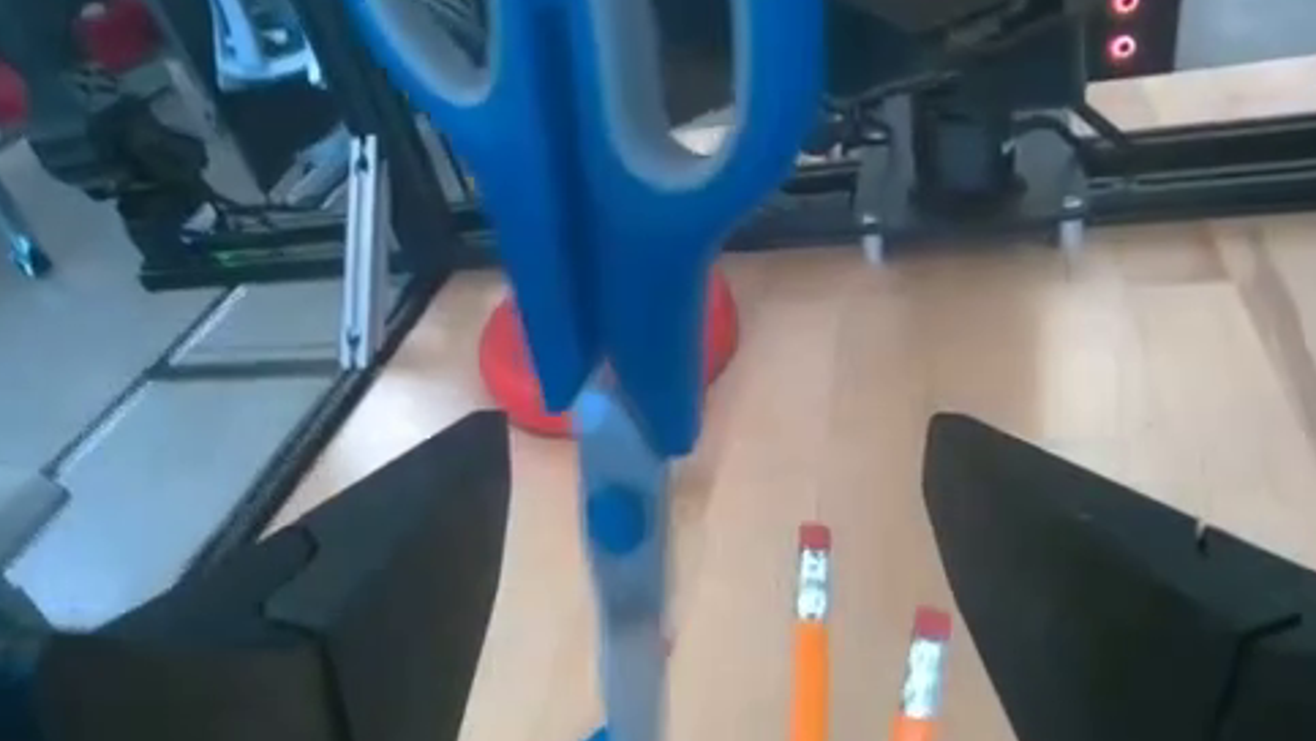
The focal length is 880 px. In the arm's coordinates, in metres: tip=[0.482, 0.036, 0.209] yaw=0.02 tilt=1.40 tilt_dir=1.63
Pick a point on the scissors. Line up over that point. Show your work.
Scissors: at (570, 102)
Spot straight below the gripper: (732, 465)
Offset right in the image: about -0.010 m
Offset up in the image: about 0.012 m
Image right, in the arm's axes = (cos(yaw), sin(yaw)) = (cos(0.02), sin(0.02)) = (1.000, 0.020)
Image up, in the arm's axes = (-sin(yaw), cos(yaw)) = (-0.020, 1.000)
Move = offset right * image right + offset up * image up = -0.010 * (1.000, 0.020) + 0.012 * (-0.020, 1.000) = (-0.010, 0.012) m
Target = tip + move = (0.482, 0.036) + (-0.010, 0.012) = (0.472, 0.048) m
Length of the move = sqrt((-0.010)^2 + 0.012^2) = 0.016 m
Lined up already (within 0.02 m)? 0.016 < 0.02, so yes
